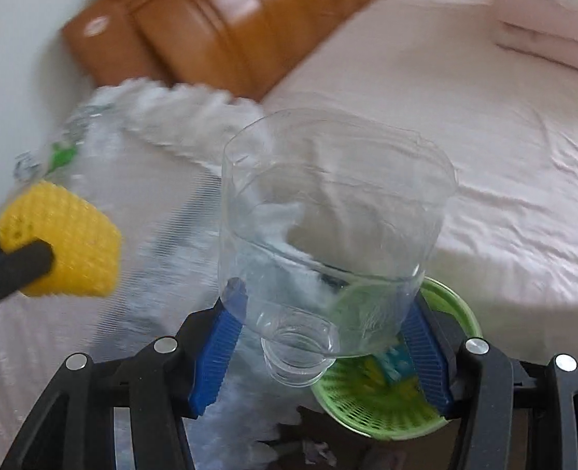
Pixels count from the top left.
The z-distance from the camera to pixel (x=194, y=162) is 33.6 centimetres.
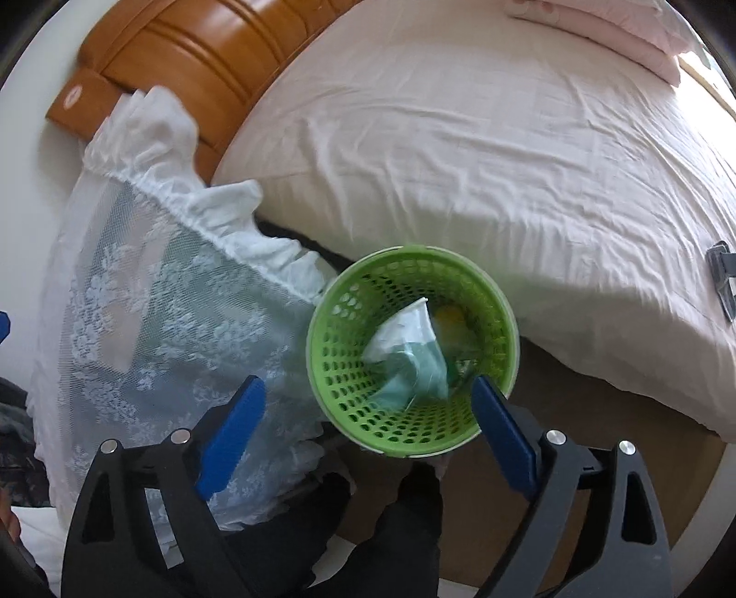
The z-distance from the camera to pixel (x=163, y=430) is 25.3 centimetres.
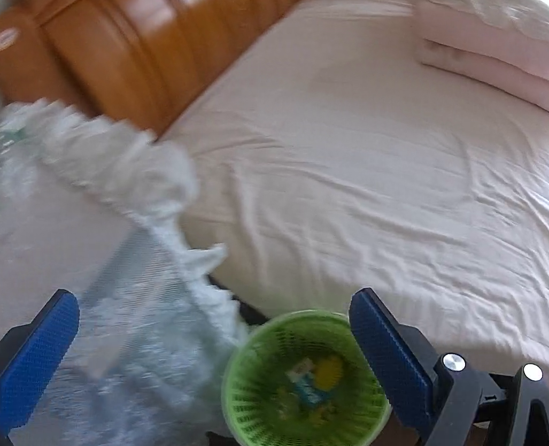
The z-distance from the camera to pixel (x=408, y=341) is 8.5 centimetres.
